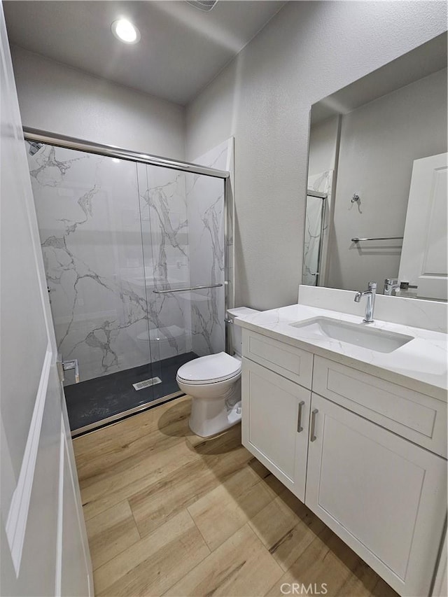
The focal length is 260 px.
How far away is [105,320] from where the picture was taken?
7.78 feet

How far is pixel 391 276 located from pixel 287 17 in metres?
1.61

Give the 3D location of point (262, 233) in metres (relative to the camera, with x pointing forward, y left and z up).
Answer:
(1.85, -0.28, 0.47)

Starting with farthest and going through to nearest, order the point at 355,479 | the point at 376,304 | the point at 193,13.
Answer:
the point at 193,13 → the point at 376,304 → the point at 355,479

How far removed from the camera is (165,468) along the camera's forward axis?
4.79ft

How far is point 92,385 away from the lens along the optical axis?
224cm

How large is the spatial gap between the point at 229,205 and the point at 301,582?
2.21 meters

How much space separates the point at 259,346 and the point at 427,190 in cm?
98

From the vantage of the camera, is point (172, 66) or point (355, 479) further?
point (172, 66)

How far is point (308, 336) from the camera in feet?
3.37

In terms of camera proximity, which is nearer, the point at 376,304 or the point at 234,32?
the point at 376,304

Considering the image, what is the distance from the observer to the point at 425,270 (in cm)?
111

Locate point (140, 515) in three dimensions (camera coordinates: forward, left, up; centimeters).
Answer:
(122, 40, -104)

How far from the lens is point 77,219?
2.16 metres

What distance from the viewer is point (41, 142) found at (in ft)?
4.56

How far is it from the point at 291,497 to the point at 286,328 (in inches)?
35.4

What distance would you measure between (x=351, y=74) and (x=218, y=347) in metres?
2.09

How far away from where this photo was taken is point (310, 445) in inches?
41.0

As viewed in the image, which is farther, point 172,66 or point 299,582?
point 172,66

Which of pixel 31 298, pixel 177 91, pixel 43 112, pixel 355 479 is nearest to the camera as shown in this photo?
pixel 31 298

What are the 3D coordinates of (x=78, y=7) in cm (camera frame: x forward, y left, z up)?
(148, 85, 169)

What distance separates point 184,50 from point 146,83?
527mm

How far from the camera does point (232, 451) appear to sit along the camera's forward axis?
5.18 ft
